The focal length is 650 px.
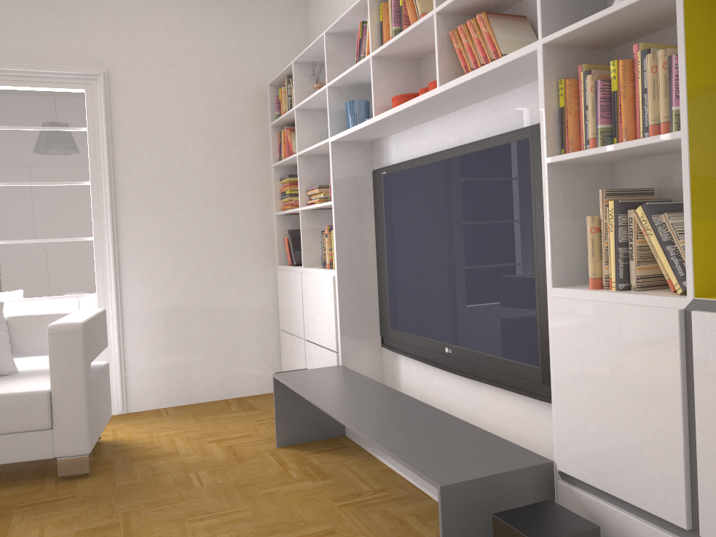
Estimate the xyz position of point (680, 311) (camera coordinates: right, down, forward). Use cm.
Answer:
(82, 11, 165)

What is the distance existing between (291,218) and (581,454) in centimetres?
359

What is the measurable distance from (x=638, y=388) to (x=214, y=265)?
12.3 ft

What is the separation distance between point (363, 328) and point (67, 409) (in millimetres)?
1722

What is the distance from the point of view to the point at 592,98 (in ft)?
6.36

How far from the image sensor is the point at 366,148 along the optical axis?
402 centimetres

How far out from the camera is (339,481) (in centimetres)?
326

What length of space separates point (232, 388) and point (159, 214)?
1462 mm

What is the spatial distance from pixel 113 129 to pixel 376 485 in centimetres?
320

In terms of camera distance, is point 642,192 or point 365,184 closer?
point 642,192

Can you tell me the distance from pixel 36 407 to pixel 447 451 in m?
2.26

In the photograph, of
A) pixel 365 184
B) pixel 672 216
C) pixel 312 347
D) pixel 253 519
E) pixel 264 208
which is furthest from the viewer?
pixel 264 208

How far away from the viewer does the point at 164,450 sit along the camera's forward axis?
3.89 m

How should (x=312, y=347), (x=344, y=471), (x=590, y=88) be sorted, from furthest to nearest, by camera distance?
1. (x=312, y=347)
2. (x=344, y=471)
3. (x=590, y=88)

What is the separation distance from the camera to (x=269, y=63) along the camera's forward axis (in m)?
5.15

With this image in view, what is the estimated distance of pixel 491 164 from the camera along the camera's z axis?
2737 millimetres

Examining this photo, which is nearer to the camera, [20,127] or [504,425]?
[504,425]

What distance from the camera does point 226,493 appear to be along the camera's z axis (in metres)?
3.17

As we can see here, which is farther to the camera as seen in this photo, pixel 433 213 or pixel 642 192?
pixel 433 213

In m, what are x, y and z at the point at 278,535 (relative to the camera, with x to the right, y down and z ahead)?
(-0.33, 1.10, 2.70)

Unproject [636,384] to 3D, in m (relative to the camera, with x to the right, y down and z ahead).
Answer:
(0.77, 0.32, 1.79)

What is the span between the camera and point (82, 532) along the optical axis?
2820 mm

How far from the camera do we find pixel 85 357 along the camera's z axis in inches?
136
